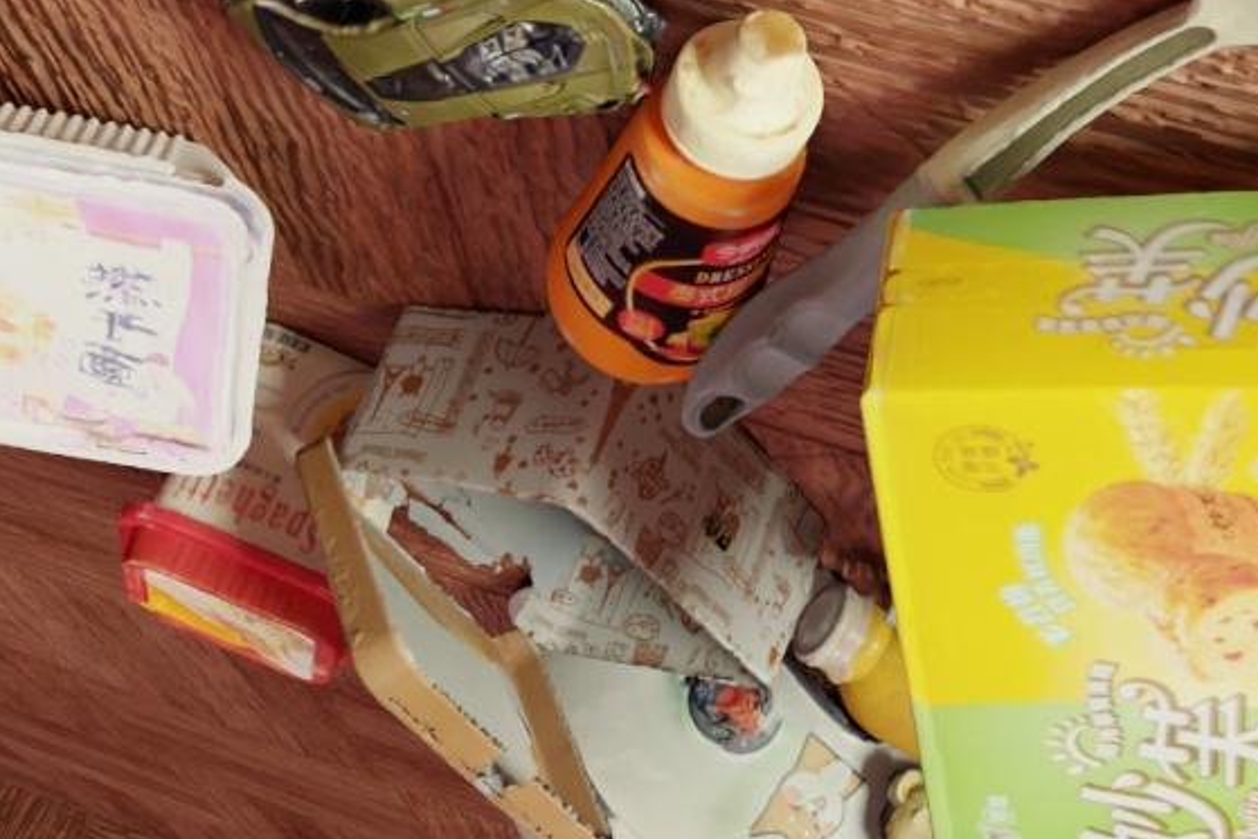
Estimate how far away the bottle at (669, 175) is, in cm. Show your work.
Edge pixels: (802, 29), (586, 360)
True size ≈ 11.3 cm
Size in the image = √((802 - 586)² + (360 - 29)²) = 395 px
Focal length ≈ 2060 px
Distance = focal length · true size / size in the image = 2060 · 11.3 / 395 = 58.9 cm
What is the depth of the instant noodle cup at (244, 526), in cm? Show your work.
Edge pixels: (271, 323), (271, 669)
True size ≈ 15.2 cm
Size in the image = 669 - 323 = 346 px
Distance = focal length · true size / size in the image = 2060 · 15.2 / 346 = 90.5 cm
